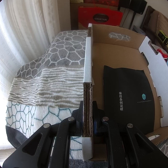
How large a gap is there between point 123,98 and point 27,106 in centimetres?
24.4

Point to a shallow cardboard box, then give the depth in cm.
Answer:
(121, 54), 18.4 cm

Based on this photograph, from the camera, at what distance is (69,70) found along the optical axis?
0.17 metres

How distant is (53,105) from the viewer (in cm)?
13.3

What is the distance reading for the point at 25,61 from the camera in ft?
0.97

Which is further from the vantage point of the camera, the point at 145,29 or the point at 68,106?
the point at 145,29

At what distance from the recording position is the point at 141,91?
12.6 cm

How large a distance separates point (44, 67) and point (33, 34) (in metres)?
0.19

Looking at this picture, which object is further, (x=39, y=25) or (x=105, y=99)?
(x=39, y=25)

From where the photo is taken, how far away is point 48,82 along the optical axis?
0.15 metres

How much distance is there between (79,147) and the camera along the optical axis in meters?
0.10

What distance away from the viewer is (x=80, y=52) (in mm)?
193

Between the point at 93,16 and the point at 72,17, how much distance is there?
0.15 m

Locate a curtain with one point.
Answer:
[17,38]

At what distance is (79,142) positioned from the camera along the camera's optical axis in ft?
0.34

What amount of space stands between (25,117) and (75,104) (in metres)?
0.17

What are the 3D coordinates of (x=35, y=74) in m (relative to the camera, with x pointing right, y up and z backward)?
(-0.162, 0.030, -0.229)

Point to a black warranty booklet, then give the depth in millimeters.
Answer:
[128, 98], 126 millimeters

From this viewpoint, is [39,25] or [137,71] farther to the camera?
[39,25]

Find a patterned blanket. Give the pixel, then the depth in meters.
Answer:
(47, 80), 0.157 meters

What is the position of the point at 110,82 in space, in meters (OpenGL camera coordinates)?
(0.050, 0.002, -0.142)
